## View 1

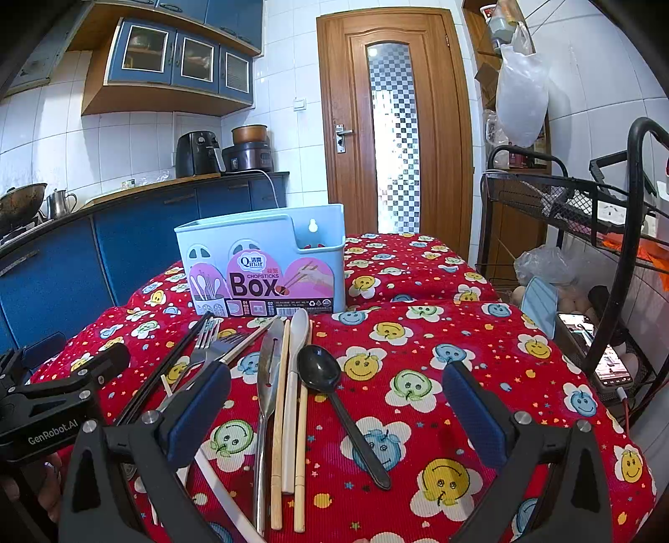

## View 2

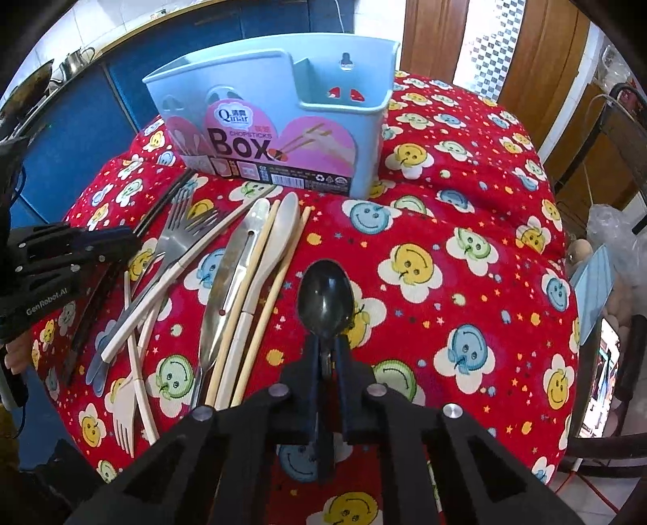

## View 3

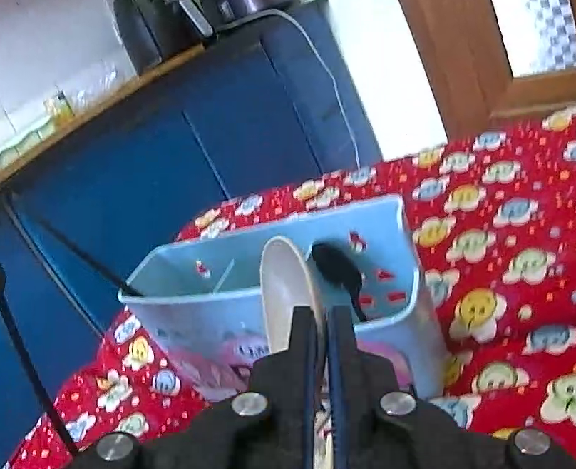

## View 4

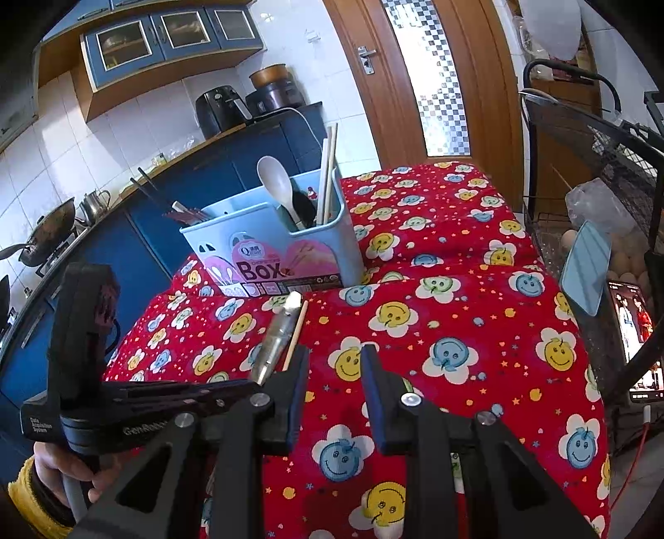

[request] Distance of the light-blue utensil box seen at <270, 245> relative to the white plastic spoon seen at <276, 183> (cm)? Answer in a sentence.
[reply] It comes to 6.9cm.
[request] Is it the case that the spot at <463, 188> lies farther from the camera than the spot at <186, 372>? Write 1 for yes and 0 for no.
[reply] 1
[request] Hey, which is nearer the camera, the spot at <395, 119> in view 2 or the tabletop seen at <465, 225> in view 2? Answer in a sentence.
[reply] The tabletop seen at <465, 225> in view 2 sits closer.
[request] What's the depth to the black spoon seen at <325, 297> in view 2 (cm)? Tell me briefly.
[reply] Roughly 11.9cm from the viewpoint.
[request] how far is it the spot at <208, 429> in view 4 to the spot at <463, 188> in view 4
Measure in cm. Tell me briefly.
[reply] Somewhere around 42.0cm.
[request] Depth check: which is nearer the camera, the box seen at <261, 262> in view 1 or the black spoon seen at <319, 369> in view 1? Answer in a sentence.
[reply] Pretty sure it's the black spoon.
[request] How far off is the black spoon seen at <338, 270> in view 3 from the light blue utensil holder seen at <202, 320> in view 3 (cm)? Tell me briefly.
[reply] Close to 8.5cm.
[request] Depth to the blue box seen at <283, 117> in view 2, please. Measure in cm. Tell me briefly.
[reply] Looks like 12.3cm.
